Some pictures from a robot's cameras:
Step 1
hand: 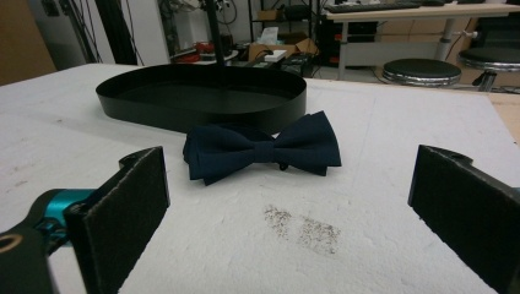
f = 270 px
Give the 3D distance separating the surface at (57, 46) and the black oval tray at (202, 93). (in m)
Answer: Around 2.33 m.
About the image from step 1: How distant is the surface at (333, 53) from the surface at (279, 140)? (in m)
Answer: Approximately 2.81 m.
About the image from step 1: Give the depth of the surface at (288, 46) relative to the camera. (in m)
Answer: I'd estimate 2.47 m.
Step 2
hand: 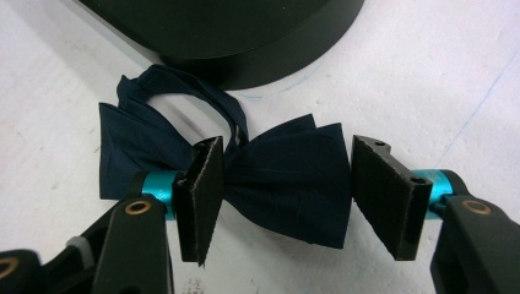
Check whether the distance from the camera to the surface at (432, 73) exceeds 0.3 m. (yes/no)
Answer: No.
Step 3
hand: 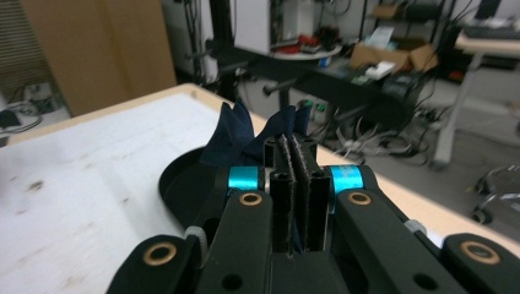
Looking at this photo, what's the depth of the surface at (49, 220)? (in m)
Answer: Maybe 0.35 m.
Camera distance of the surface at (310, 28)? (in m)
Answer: 2.99 m.
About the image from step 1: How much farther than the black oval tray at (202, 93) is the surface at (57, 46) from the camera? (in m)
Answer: Approximately 1.65 m.
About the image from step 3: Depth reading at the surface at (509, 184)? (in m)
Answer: That's 1.26 m.
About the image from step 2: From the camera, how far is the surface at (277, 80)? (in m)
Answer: About 0.15 m from the camera.
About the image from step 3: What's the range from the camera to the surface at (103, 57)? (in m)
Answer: Estimated at 1.71 m.
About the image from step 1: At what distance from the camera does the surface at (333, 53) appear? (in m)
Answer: Approximately 2.74 m.
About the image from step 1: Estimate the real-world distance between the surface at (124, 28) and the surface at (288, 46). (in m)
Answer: Estimated: 1.52 m.
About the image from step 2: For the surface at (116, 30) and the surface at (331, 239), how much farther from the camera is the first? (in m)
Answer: The surface at (116, 30) is farther by 0.05 m.
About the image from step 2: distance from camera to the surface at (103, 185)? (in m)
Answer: The depth is 0.13 m.
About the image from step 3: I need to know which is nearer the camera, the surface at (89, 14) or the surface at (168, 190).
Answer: The surface at (168, 190) is closer.
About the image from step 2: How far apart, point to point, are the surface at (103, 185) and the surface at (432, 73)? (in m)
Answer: It's about 0.17 m.
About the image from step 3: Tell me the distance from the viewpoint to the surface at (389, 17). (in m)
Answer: I'd say 2.58 m.
